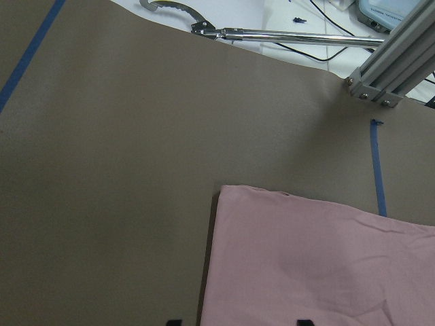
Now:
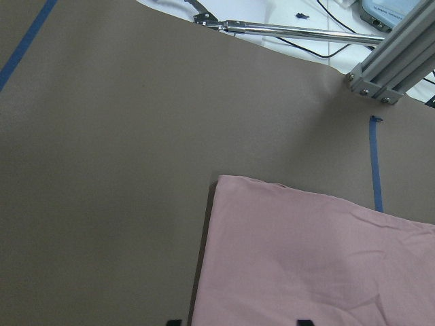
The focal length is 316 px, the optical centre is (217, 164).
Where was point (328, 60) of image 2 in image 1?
[327, 63]
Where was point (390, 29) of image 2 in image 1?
[388, 30]
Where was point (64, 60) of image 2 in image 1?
[64, 75]
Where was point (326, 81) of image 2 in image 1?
[325, 87]
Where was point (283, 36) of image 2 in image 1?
[281, 41]
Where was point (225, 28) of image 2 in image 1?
[223, 36]
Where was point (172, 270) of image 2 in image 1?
[177, 283]
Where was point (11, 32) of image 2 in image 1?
[12, 50]
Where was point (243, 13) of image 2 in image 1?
[240, 20]
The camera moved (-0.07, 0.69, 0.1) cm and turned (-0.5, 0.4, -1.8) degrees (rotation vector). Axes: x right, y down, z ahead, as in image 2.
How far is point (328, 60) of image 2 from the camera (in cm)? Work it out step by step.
Match in image 1: (327, 63)
Lens distortion: small
Corrected for the turn = (327, 63) rotated by (0.5, -0.4, 1.8) degrees = (328, 64)
Shift in y = 64 - 60 = 4 px, too small to triangulate
Depth by eye: about 59.8 cm
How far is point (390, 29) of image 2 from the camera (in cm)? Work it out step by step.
Match in image 1: (388, 30)
Lens distortion: small
Corrected for the turn = (388, 30) rotated by (0.5, -0.4, 1.8) degrees = (390, 33)
Shift in y = 33 - 29 = 4 px, too small to triangulate
Depth by eye: about 68.7 cm
